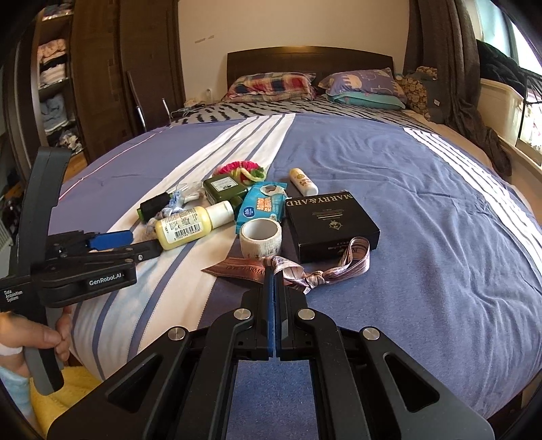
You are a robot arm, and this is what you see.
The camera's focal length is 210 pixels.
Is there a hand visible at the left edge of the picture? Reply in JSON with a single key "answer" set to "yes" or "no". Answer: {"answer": "yes"}
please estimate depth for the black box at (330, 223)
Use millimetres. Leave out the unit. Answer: 170
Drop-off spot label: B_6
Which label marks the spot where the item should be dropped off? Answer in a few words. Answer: B_6
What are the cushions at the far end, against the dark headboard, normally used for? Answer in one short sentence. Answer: They are used to support the head while resting or sleeping.
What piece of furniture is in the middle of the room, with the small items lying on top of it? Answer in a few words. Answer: A bed
